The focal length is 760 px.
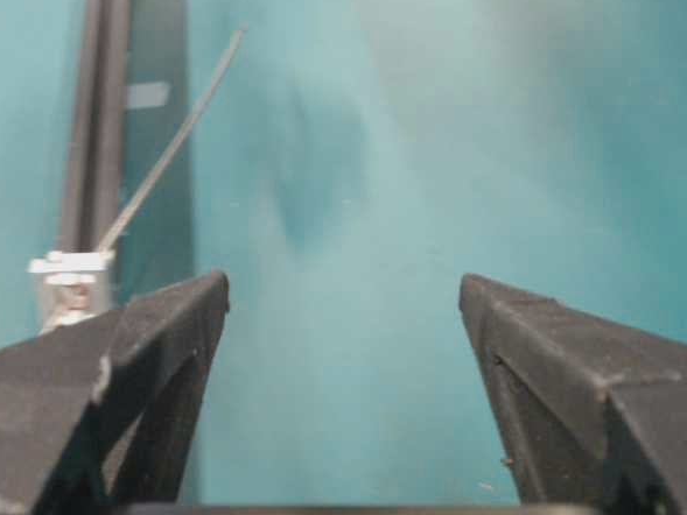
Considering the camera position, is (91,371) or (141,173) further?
(141,173)

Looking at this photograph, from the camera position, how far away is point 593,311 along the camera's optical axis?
32.1 cm

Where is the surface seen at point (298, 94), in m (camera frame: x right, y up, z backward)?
(-0.023, 0.083, -0.387)

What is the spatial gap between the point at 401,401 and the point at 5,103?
0.23m

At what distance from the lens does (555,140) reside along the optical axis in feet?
1.29

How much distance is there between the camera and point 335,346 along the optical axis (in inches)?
11.41

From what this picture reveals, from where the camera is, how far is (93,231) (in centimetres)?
26.2

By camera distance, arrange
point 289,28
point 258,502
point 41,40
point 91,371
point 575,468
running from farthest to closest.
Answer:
point 289,28 → point 41,40 → point 258,502 → point 575,468 → point 91,371

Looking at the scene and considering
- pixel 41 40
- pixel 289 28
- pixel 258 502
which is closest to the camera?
pixel 258 502

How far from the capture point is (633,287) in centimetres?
33.3

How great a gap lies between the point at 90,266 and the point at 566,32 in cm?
35.5

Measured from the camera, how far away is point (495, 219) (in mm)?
348

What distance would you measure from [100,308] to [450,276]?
0.493 feet

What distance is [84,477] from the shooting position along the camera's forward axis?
0.09 metres

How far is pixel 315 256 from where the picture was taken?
31.7 centimetres

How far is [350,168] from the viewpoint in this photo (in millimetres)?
356

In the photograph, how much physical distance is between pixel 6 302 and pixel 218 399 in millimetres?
88

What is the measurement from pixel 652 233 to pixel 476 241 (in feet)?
0.29

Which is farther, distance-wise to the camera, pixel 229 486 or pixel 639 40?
pixel 639 40

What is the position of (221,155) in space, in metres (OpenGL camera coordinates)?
(-0.056, 0.047, -0.349)

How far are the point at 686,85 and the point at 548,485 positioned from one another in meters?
0.39

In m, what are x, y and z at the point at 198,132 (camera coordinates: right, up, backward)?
(-0.068, 0.059, -0.357)
